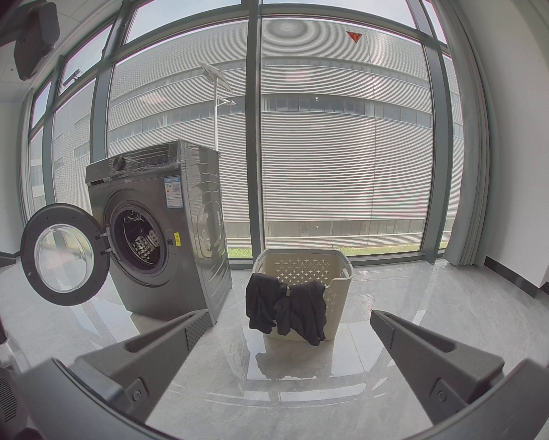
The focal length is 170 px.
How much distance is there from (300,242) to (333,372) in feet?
2.944

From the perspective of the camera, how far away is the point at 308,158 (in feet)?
3.674

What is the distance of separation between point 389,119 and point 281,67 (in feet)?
2.804

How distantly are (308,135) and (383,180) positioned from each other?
651 millimetres

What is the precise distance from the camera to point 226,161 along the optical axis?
45.57 inches

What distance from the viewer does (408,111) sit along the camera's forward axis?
967 millimetres

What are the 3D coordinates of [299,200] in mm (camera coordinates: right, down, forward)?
(175, -141, 1201)

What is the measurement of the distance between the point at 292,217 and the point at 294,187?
0.213m

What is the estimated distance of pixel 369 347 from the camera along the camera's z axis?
57.5 cm

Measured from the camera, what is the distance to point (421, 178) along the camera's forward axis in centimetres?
110.5

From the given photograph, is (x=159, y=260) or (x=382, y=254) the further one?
(x=382, y=254)

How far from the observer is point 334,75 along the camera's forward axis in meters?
0.942

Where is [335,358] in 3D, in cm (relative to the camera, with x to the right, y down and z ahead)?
(24.4, 56.5, 55.4)

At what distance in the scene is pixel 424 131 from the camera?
0.996m

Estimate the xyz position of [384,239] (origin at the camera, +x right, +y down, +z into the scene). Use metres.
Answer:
(0.912, 0.157, 1.261)

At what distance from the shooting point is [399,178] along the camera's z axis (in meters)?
1.118

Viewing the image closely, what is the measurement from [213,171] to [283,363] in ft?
3.044

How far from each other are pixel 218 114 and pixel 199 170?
26.56 inches

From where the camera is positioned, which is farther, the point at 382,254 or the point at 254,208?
the point at 382,254

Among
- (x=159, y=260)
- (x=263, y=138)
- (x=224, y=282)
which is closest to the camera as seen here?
(x=159, y=260)

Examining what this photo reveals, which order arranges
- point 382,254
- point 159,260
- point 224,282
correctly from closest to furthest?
point 159,260, point 224,282, point 382,254

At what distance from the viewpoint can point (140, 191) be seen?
0.573 meters

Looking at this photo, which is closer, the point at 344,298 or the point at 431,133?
the point at 344,298
